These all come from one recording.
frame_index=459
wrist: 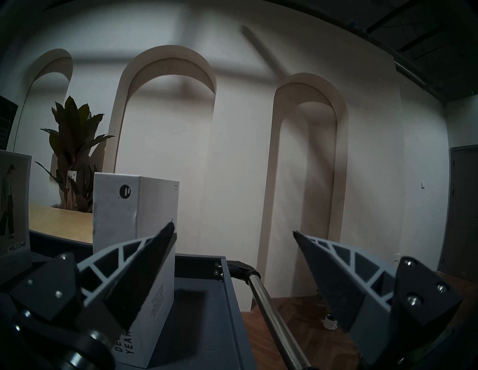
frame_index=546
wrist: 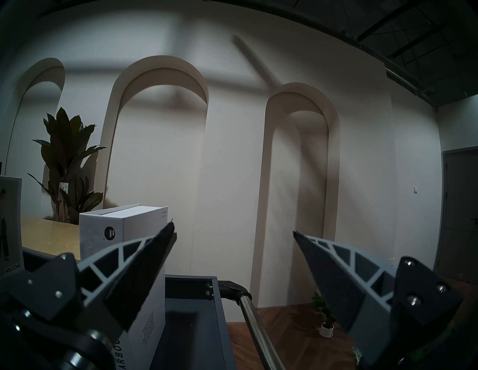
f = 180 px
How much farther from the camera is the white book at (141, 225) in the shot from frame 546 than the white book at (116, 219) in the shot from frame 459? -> 0.04 m
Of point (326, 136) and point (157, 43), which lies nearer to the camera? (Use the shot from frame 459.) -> Point (157, 43)
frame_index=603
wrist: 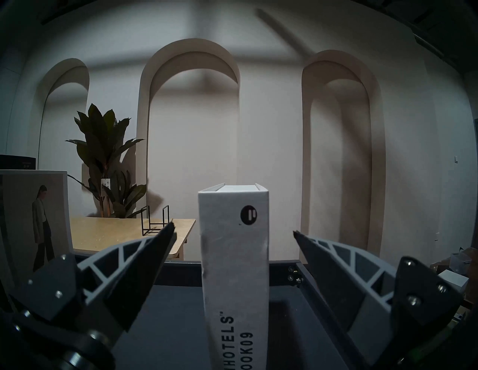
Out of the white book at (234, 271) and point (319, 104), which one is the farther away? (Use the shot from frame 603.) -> Point (319, 104)
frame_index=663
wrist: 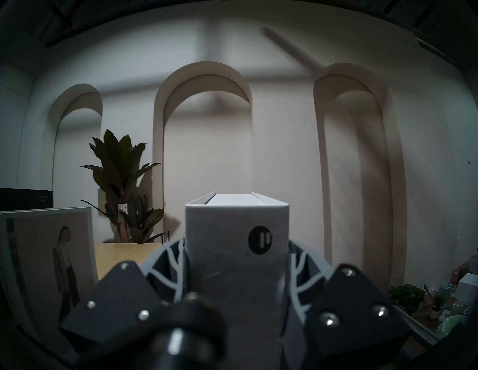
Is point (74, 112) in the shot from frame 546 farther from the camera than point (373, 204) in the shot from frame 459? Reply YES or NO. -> NO
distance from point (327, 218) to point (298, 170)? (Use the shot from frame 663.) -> About 0.54 m
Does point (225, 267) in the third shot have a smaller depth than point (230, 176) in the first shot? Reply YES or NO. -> YES
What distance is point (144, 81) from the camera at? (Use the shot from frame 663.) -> About 1.45 m
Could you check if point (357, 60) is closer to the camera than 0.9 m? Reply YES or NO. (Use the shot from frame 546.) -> NO
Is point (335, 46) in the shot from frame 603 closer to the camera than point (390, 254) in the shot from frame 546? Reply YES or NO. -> YES
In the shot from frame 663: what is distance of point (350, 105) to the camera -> About 1.62 m
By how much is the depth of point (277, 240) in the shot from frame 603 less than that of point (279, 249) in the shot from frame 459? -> 0.30 m
